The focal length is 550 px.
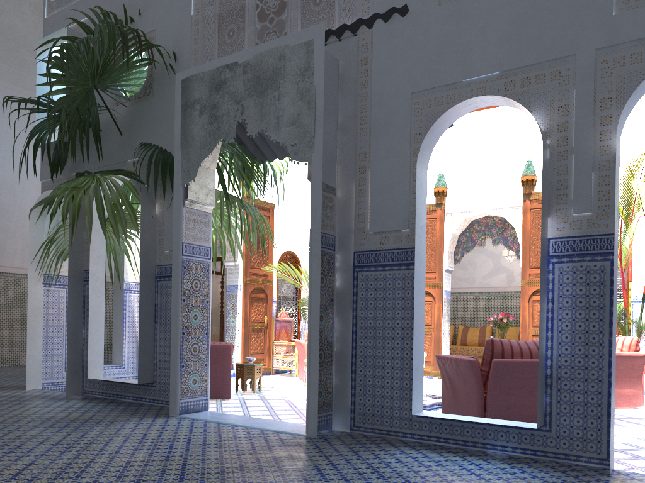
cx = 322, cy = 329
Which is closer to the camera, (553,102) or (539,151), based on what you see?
(553,102)

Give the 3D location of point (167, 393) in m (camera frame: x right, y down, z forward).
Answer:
(-1.21, 0.51, 4.29)

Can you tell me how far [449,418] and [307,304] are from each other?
5795 mm

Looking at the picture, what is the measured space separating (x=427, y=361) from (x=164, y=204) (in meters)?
4.78

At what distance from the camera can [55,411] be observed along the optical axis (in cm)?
394

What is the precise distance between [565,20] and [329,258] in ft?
5.66

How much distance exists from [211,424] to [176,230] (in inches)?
53.8

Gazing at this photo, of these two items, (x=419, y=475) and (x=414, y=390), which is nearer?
(x=419, y=475)

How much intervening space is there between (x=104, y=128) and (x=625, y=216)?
512 cm

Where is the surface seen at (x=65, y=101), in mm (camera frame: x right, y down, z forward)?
(-1865, -1651, 4008)

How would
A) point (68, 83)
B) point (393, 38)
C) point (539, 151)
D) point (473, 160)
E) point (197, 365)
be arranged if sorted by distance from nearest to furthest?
point (393, 38)
point (197, 365)
point (68, 83)
point (539, 151)
point (473, 160)

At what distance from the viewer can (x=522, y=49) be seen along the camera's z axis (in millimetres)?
2821

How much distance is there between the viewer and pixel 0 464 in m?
2.46

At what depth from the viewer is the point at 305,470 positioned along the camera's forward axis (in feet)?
8.04

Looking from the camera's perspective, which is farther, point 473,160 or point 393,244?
point 473,160

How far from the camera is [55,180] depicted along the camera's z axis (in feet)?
17.0

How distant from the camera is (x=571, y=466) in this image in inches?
103

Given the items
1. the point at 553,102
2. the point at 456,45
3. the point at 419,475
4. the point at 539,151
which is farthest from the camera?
the point at 539,151

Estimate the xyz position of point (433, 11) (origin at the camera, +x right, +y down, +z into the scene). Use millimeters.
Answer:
(620, -1779, 3092)

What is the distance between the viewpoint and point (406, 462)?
8.65ft

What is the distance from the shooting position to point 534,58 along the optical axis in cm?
279

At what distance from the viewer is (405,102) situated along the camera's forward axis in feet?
10.4

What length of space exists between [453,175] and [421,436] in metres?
5.62
